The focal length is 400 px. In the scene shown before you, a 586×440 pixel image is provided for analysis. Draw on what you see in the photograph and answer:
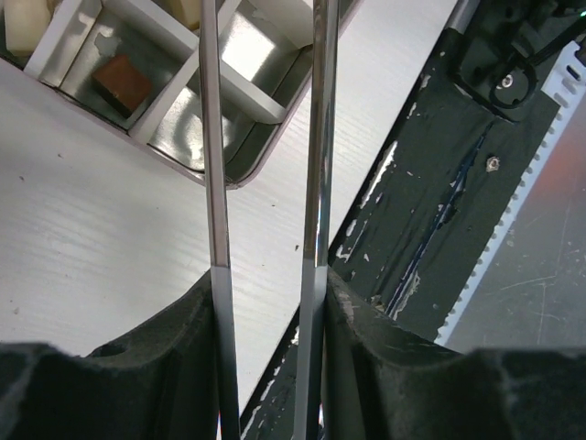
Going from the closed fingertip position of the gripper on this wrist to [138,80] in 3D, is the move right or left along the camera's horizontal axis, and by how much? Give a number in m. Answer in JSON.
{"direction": "left", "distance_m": 0.056}

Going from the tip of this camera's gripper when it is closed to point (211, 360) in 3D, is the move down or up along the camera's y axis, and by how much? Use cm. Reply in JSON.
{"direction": "down", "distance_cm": 1.7}

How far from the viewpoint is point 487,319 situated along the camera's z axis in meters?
0.324

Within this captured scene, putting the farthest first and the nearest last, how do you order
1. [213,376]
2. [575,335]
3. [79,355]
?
[575,335], [79,355], [213,376]

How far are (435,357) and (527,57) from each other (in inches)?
10.60

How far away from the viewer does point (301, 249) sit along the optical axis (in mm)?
250

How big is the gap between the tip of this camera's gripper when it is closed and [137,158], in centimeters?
10.3

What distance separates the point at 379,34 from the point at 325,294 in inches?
7.14

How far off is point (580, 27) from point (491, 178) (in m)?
0.105

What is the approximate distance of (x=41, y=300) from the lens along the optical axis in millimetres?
202

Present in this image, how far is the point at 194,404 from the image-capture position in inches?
3.27

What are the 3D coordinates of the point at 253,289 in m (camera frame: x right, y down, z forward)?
(-0.025, 0.043, 0.245)

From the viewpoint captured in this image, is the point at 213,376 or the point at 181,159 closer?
the point at 213,376

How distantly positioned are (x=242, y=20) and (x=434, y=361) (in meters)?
0.194

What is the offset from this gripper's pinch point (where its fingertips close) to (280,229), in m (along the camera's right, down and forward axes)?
(0.001, -0.013, 0.092)

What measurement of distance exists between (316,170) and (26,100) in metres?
0.152

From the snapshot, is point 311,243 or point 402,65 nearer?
point 311,243

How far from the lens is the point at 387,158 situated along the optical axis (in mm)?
255

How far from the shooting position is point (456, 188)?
0.279 meters

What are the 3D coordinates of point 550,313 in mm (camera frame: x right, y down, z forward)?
(223, 81, 350)

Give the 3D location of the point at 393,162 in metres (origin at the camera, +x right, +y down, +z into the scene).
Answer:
(0.064, -0.037, 0.258)

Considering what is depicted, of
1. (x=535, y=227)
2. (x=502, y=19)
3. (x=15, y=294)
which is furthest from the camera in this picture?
(x=535, y=227)

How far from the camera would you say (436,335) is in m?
0.307

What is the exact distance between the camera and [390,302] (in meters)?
0.284

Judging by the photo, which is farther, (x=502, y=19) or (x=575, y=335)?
(x=575, y=335)

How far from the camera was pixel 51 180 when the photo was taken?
19.0 cm

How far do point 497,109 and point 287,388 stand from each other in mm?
236
